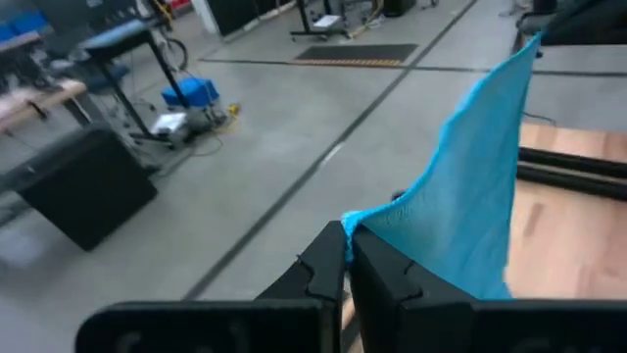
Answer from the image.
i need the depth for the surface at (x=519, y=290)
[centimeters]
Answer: Approximately 43.1 centimeters.
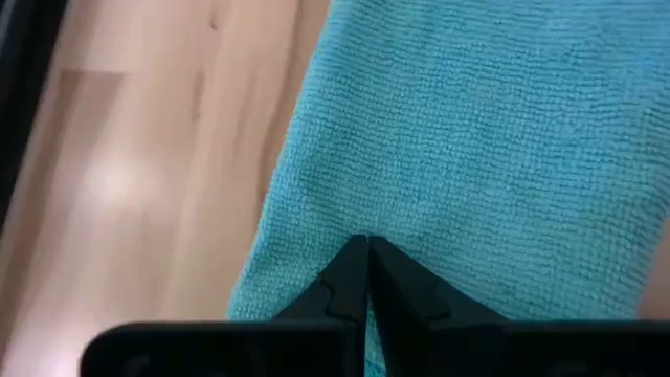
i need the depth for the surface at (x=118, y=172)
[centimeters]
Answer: Approximately 14.3 centimeters.
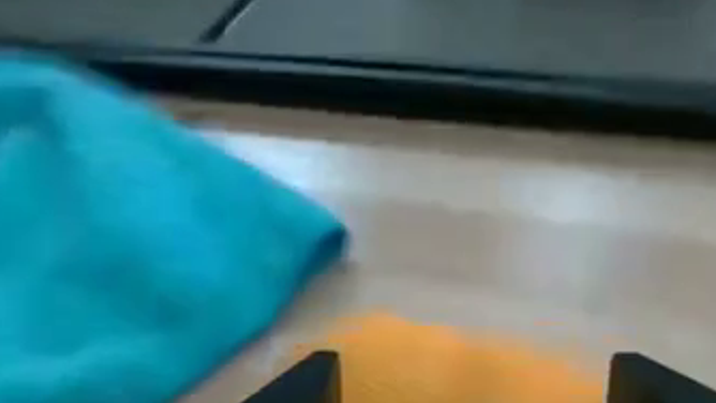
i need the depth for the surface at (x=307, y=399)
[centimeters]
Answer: Approximately 8.3 centimeters.
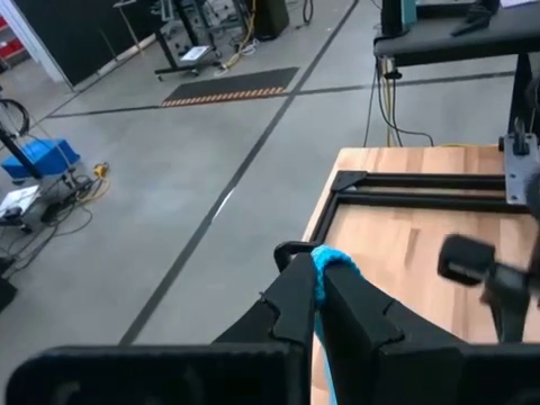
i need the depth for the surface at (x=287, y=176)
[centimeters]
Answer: Approximately 236.9 centimeters.
